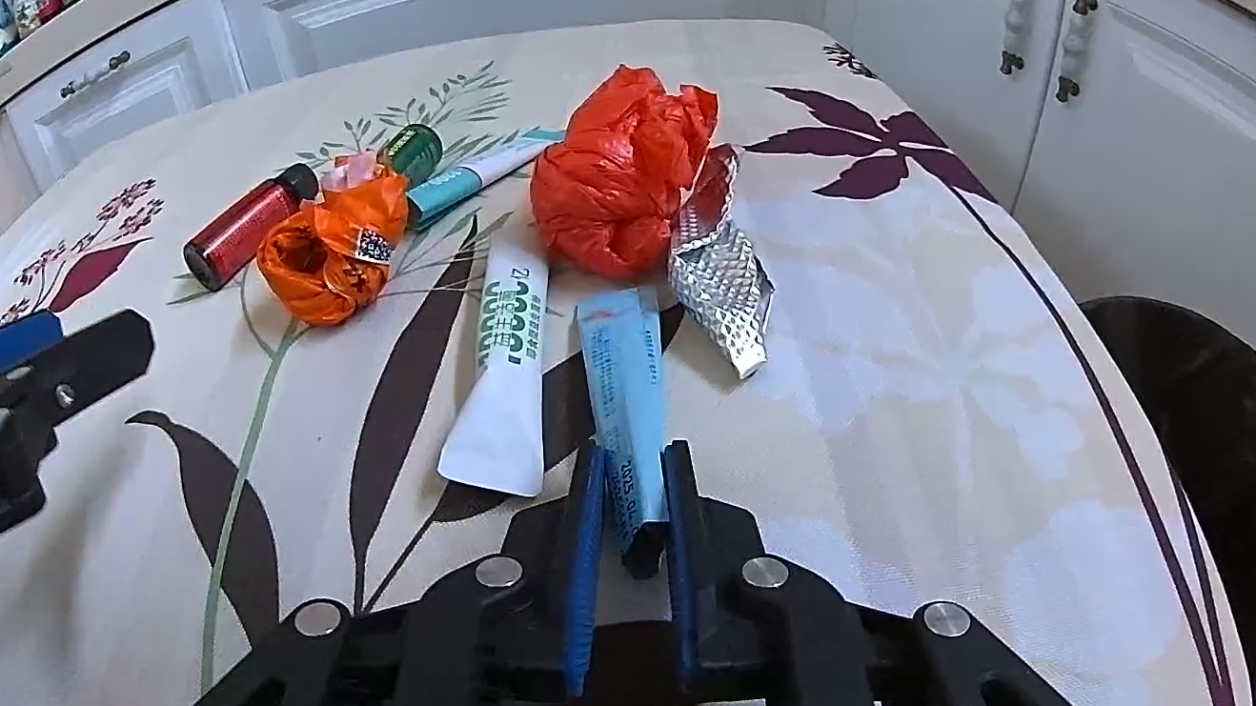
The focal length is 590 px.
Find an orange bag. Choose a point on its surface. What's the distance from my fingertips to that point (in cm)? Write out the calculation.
Where the fingertips would meet: pixel (640, 477), depth ≈ 12.9 cm
Orange bag: pixel (609, 188), depth ≈ 16.5 cm
Ahead = object depth − fingertip depth = 16.5 − 12.9 = 3.6 cm
Right of the fingertips ≈ -0.9 cm
Down from the fingertips ≈ -7.2 cm
Distance = √(ahead² + right² + down²) = √(3.6² + (-0.9)² + (-7.2)²) = 8.1 cm
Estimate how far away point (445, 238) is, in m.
0.21
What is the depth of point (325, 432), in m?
0.14
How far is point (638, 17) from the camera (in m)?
0.69
